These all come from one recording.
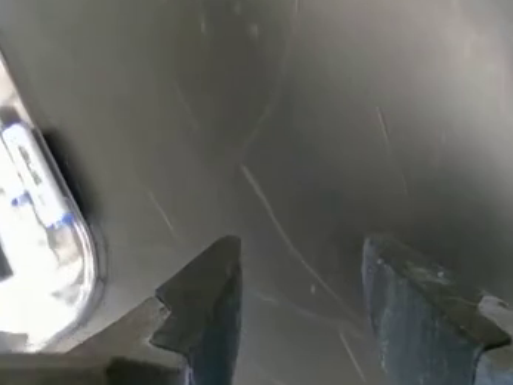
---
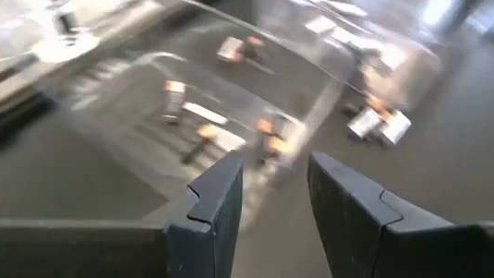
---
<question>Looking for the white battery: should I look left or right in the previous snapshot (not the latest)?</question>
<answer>left</answer>
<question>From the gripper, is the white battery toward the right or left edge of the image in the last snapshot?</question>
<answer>right</answer>
